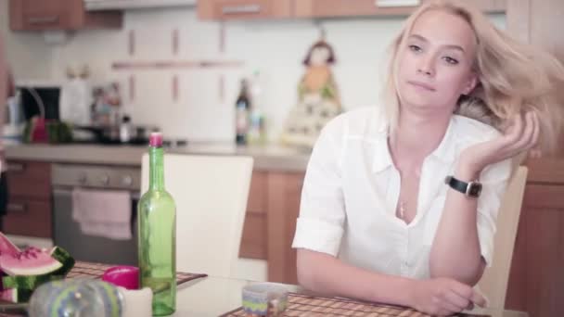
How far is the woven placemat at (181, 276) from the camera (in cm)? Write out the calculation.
Opposite edges: (71, 268), (205, 277)
True size ≈ 28.1 cm
Apparent size = √((205 − 71)² + (277 − 268)²) = 134 px
Focal length ≈ 780 px
Depth = focal length × true size / apparent size = 780 × 28.1 / 134 = 163.6 cm
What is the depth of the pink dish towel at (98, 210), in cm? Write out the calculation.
Opposite edges: (71, 213), (131, 213)
True size ≈ 26.4 cm
Apparent size = 131 − 71 = 60 px
Depth = focal length × true size / apparent size = 780 × 26.4 / 60 = 343.2 cm
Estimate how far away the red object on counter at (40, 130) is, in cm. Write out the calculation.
Opposite edges: (39, 116), (39, 143)
True size ≈ 13.0 cm
Apparent size = 143 − 116 = 27 px
Depth = focal length × true size / apparent size = 780 × 13.0 / 27 = 375.6 cm
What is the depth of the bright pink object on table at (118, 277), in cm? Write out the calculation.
Opposite edges: (101, 276), (139, 276)
True size ≈ 6.9 cm
Apparent size = 139 − 101 = 38 px
Depth = focal length × true size / apparent size = 780 × 6.9 / 38 = 141.6 cm
